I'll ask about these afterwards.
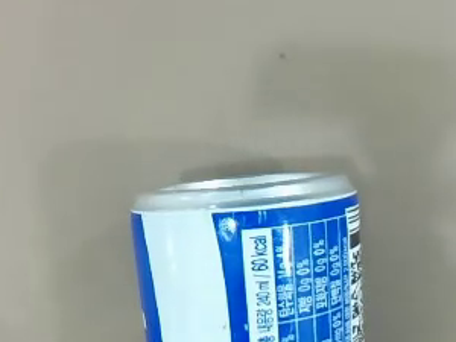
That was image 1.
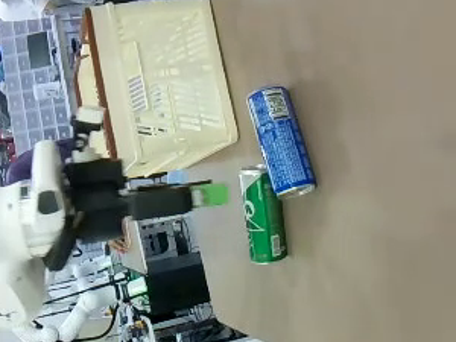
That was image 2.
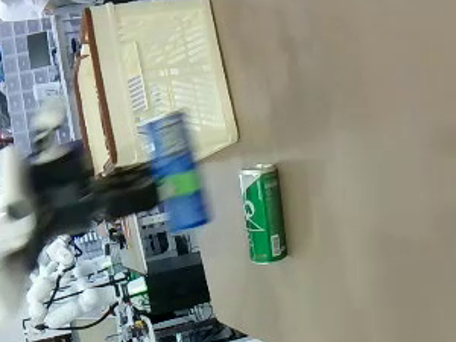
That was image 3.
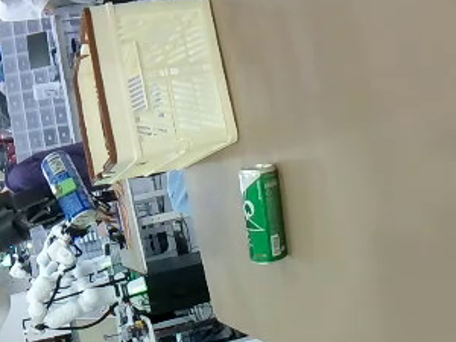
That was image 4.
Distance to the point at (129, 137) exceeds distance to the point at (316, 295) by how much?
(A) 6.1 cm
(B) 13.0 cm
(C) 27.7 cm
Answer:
B
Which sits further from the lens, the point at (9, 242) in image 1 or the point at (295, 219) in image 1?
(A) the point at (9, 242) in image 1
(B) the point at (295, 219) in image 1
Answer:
A
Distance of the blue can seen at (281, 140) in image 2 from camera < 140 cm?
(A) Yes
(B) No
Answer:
A
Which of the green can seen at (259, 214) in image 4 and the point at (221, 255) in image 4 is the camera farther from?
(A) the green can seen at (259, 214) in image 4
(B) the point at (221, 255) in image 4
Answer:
B
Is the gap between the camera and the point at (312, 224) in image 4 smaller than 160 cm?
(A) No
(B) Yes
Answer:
B
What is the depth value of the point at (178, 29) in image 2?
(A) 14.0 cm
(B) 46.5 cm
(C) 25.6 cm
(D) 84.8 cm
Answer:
D
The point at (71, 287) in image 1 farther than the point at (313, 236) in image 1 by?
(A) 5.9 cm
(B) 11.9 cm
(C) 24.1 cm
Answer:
A
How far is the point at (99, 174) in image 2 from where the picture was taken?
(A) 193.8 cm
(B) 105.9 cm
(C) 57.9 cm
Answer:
C
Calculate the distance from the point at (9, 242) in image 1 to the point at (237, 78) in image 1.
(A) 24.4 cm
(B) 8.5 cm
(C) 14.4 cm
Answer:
B
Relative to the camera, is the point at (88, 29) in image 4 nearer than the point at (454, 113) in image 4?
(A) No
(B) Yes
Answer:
A
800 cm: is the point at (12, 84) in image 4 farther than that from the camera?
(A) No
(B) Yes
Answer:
A
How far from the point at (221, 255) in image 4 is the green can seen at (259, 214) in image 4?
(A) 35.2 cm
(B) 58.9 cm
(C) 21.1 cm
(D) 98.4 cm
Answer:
A
